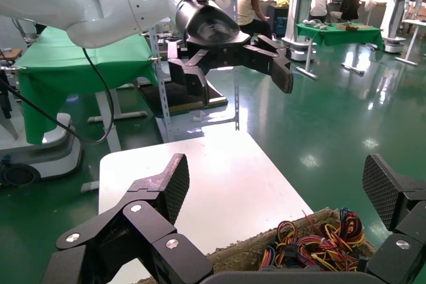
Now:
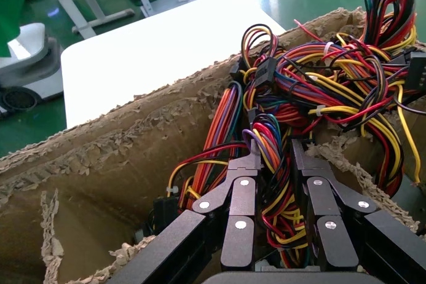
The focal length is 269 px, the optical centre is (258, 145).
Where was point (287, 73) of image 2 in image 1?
[301, 252]
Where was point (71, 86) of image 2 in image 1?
[106, 188]
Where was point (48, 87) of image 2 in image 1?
[52, 169]
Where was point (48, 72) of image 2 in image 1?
[59, 156]
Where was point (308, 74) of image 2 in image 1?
[311, 254]
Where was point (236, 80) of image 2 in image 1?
[272, 246]
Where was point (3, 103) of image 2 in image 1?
[2, 177]
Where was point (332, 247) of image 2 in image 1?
on the gripper
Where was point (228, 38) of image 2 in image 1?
[238, 174]
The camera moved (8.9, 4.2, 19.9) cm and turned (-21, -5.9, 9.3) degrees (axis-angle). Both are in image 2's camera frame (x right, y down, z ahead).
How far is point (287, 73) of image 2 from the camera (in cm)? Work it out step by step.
In image 1: (301, 252)
Lens distortion: small
Without the rotation = (301, 252) rotated by (21, 5.9, -9.3) degrees = (335, 140)
Parallax in y = 140 - 73 = 67 px
Pixels from centre = 140 - 145 = -5 px
Depth = (focal length * move down - pixels from centre * move ahead) / parallax = (269 * 4.2 - (-5) * 19.9) / 67 = (1129.8 - (-99.5)) / 67 = 1229.3 / 67 = 18.3 cm
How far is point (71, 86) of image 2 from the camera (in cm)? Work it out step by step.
In image 1: (106, 188)
Lens distortion: small
Without the rotation = (106, 188) rotated by (21, 5.9, -9.3) degrees = (142, 110)
Parallax in x = 142 - 71 = 71 px
Pixels from centre = 142 - 258 = -116 px
Depth = (focal length * move right - pixels from centre * move ahead) / parallax = (269 * 8.9 - (-116) * 19.9) / 71 = (2394.1 - (-2308.4)) / 71 = 4702.5 / 71 = 66.2 cm
